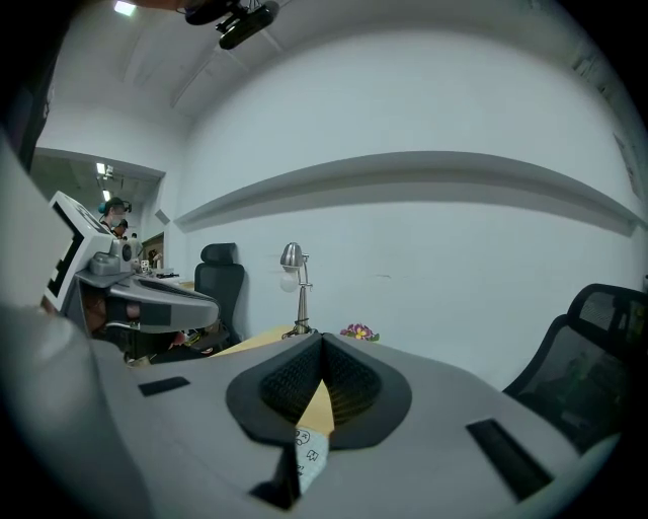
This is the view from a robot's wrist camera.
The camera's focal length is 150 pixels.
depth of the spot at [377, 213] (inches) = 27.2
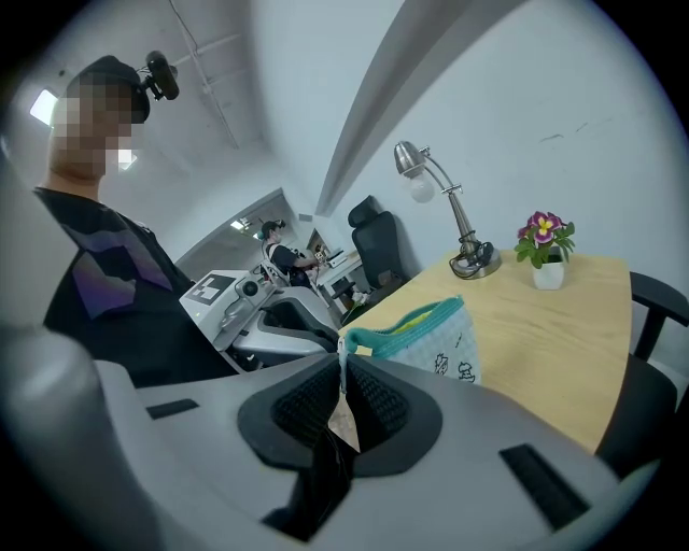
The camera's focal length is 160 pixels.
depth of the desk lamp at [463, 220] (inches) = 15.1
